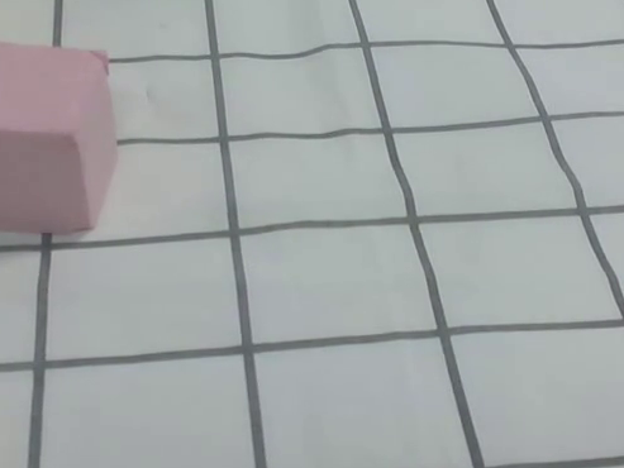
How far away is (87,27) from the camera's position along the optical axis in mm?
371

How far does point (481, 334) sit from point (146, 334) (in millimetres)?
81

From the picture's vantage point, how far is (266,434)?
254mm

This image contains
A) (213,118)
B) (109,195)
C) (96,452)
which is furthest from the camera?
(213,118)

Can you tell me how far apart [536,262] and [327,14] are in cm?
12.8

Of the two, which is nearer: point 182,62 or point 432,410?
point 432,410

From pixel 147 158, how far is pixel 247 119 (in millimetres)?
33

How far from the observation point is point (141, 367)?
0.268 meters

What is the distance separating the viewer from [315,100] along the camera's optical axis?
34.5 centimetres

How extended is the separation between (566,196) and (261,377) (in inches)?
4.13

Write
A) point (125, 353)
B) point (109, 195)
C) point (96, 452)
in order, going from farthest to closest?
point (109, 195) → point (125, 353) → point (96, 452)

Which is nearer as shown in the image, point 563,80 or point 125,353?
point 125,353

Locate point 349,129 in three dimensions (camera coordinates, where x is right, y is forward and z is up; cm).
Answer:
(1.1, 33.5, 3.1)

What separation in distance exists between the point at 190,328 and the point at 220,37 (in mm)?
125

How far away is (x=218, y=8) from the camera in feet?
1.251

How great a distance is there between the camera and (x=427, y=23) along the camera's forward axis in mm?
377

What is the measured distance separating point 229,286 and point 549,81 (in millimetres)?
131

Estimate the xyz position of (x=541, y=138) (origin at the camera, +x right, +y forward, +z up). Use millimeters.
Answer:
(67, 334, 28)

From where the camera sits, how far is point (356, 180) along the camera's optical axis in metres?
0.318

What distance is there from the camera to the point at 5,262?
0.293 meters

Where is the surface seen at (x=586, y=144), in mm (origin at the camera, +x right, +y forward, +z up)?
(80, 333, 26)

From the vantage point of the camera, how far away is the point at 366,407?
260 mm

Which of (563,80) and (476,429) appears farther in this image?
(563,80)
